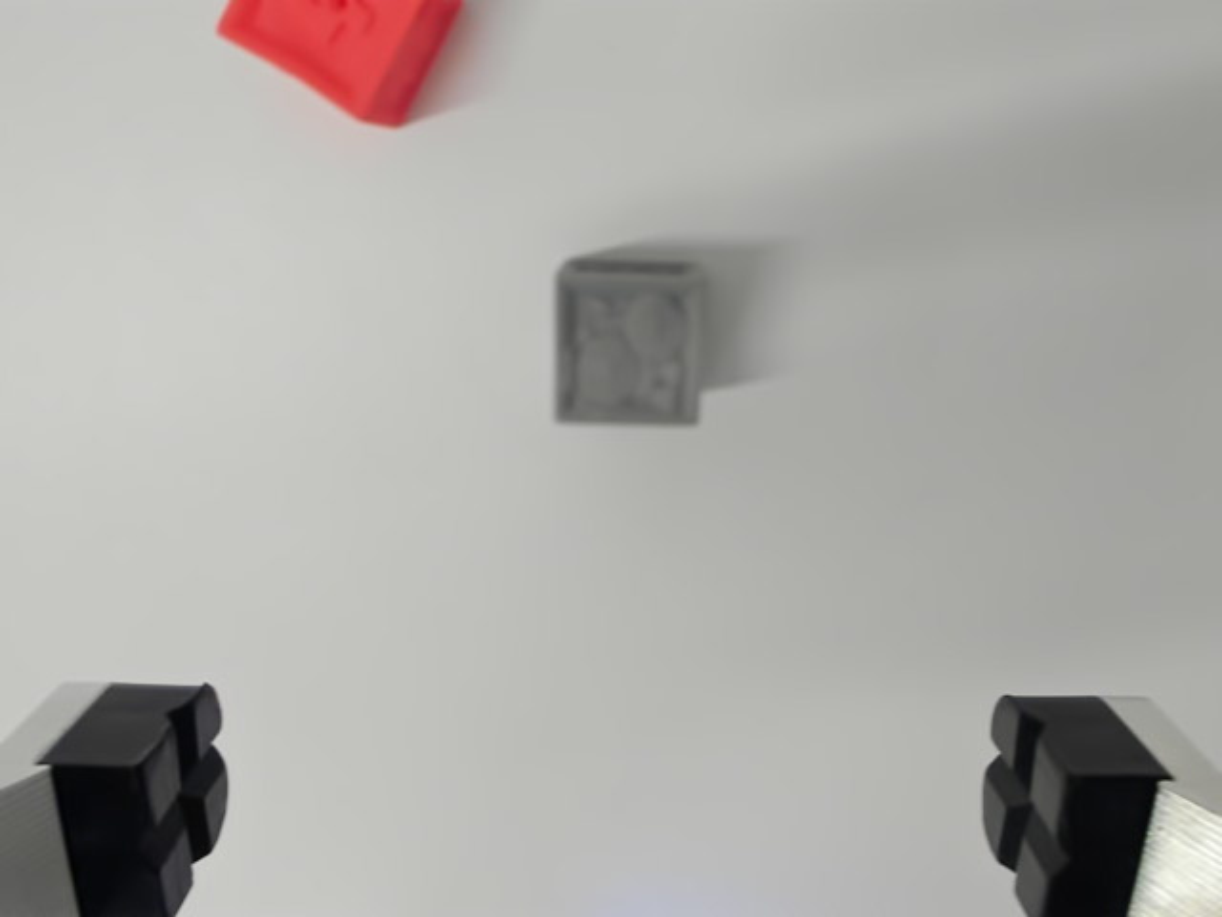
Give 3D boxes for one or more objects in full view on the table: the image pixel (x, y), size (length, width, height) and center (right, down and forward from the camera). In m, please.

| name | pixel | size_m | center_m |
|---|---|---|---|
| gray cube | [629, 329] | [0.055, 0.051, 0.053] | [0.008, -0.047, 0.369] |

